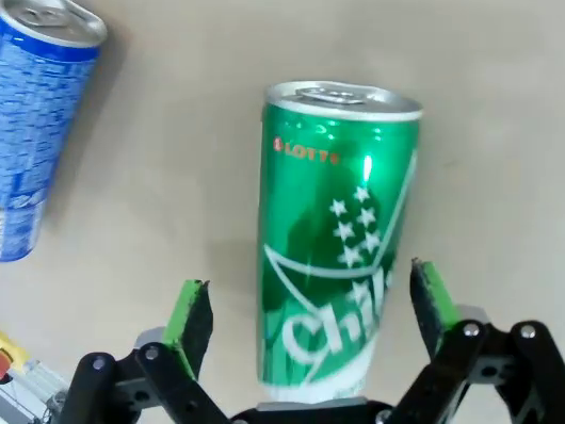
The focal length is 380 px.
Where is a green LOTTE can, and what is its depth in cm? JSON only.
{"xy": [337, 254], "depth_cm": 11.3}
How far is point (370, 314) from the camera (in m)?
0.128
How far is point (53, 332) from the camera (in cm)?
23.2
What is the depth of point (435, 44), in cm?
13.4
